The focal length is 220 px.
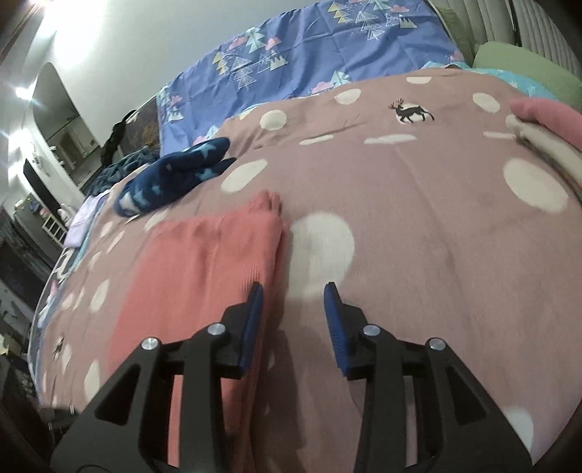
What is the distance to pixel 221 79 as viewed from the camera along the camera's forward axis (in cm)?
82.0

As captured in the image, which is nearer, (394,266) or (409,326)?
(409,326)

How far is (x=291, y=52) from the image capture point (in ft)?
2.320

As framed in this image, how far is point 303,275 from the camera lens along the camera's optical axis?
14.4cm

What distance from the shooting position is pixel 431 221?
12.4 cm

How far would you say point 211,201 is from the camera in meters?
0.280

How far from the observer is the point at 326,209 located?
176mm

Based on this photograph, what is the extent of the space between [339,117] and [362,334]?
464 mm

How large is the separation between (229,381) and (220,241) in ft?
0.400

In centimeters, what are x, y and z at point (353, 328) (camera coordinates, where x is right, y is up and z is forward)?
(2.5, -4.0, 8.2)

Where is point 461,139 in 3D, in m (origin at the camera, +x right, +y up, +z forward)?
(0.181, 0.097, 0.173)

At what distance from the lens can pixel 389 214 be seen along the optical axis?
0.145m

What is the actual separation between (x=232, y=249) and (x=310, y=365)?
0.347 feet

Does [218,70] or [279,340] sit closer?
[279,340]

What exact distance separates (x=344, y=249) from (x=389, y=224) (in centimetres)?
3.5

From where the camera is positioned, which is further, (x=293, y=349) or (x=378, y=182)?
(x=378, y=182)

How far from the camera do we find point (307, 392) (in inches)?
3.69

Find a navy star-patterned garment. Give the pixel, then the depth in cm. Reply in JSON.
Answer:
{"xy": [171, 178], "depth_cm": 34.4}

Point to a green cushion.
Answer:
(527, 62)
